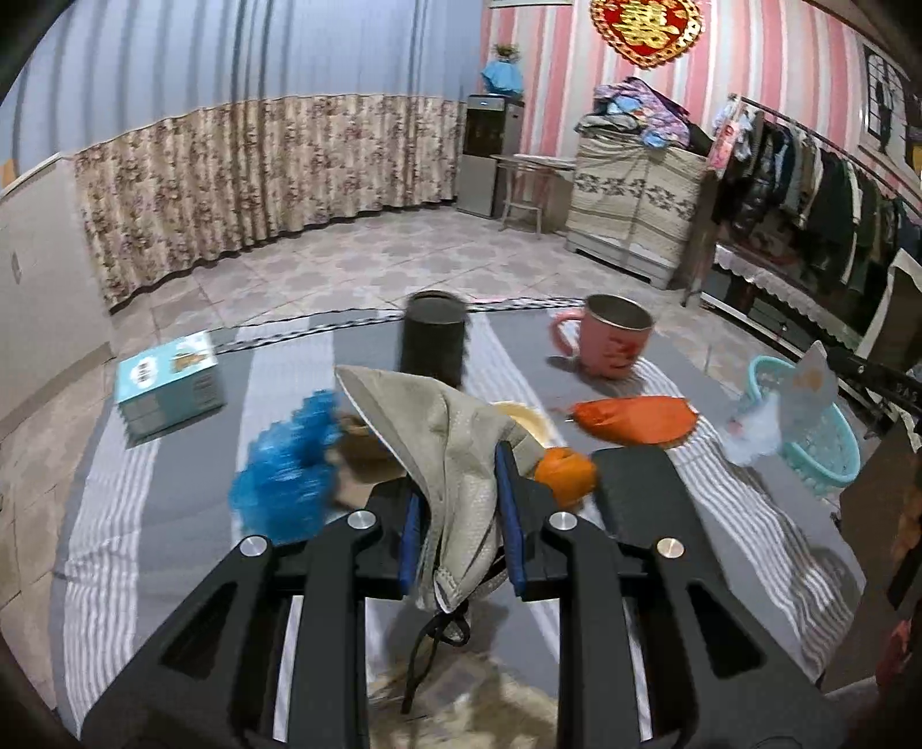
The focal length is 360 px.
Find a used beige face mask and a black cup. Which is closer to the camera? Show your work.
Used beige face mask: pixel (462, 516), depth ≈ 9.2 cm
Black cup: pixel (437, 316), depth ≈ 28.7 cm
Comparison: 9.2 < 28.7
Answer: used beige face mask
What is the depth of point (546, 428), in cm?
27.4
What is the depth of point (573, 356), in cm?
38.2
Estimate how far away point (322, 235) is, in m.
2.106
